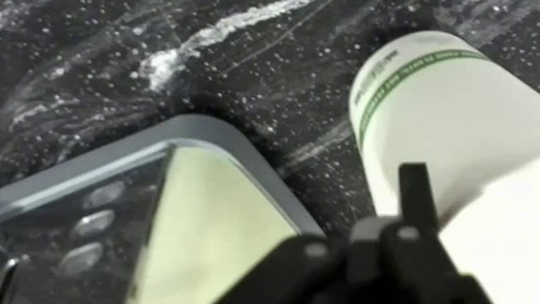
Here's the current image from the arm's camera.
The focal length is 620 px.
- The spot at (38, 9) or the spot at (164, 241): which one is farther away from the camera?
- the spot at (38, 9)
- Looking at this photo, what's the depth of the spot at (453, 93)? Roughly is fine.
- 19 cm
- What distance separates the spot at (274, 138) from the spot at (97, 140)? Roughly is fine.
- 8 cm
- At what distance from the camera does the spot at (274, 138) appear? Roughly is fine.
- 29 cm
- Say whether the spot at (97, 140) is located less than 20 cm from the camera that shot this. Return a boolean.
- false
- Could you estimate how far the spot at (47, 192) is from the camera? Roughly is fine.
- 28 cm
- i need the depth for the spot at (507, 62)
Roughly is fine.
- 26 cm
